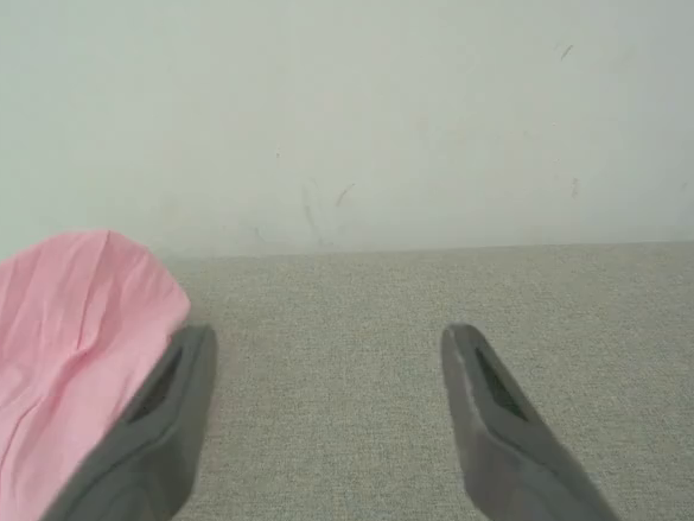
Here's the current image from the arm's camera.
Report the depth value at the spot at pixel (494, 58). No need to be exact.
51 cm
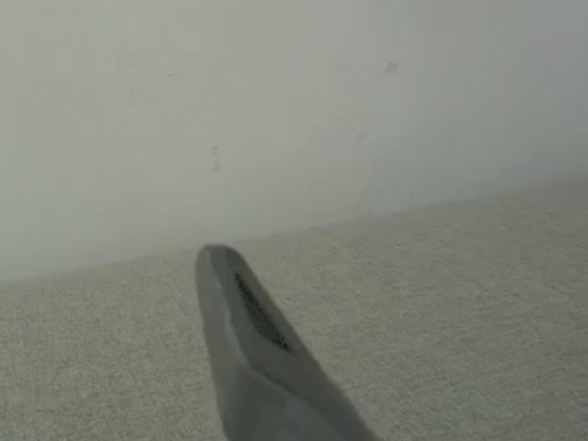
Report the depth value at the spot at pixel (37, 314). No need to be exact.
26 cm
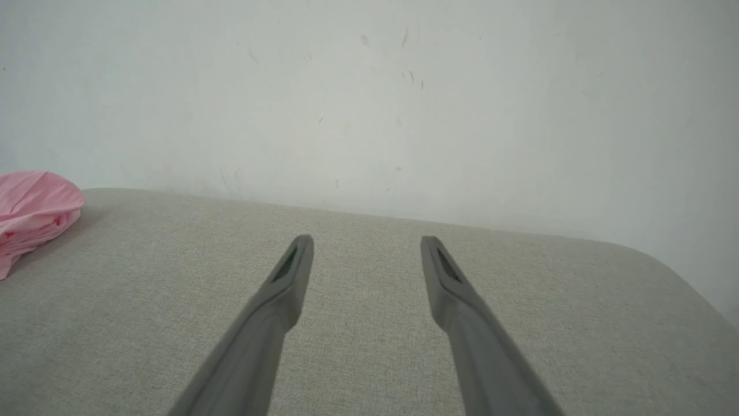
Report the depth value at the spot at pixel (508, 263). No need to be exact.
37 cm
